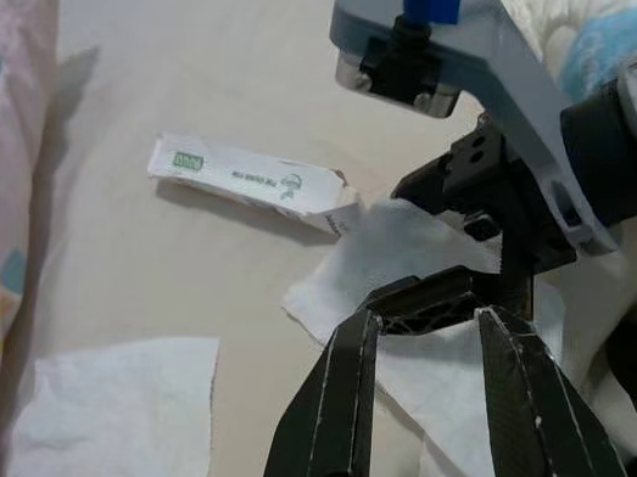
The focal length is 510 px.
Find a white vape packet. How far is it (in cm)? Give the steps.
Pixel: (311, 194)
Opposite edges: (249, 205), (265, 156)
Size in pixels = √((265 - 249)² + (205 - 156)²) = 52 px
Physical size ≈ 3.2 cm
Depth = focal length · physical size / size in pixels = 510 · 3.2 / 52 = 31.4 cm
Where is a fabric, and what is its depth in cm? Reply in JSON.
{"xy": [109, 449], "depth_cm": 24.8}
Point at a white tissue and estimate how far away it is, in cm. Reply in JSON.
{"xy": [430, 375], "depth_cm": 23.5}
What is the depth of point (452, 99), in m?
0.167
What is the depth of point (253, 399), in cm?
25.1
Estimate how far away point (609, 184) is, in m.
0.175
